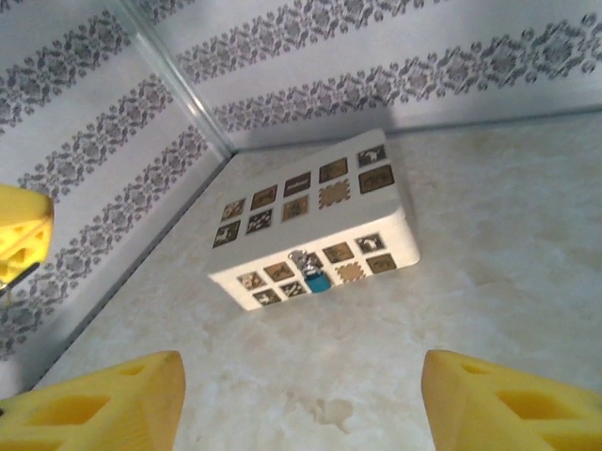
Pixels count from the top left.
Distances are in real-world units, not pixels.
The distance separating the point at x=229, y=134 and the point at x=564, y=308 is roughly 30 in.
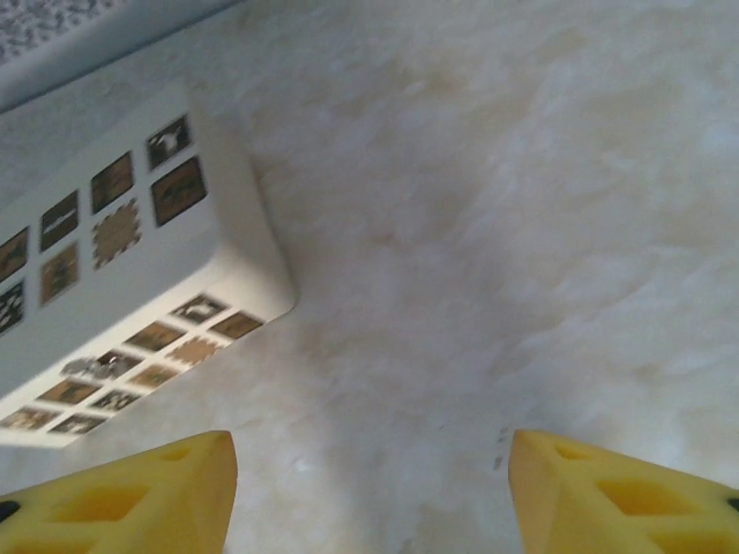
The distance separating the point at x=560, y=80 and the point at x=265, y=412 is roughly 12 in.
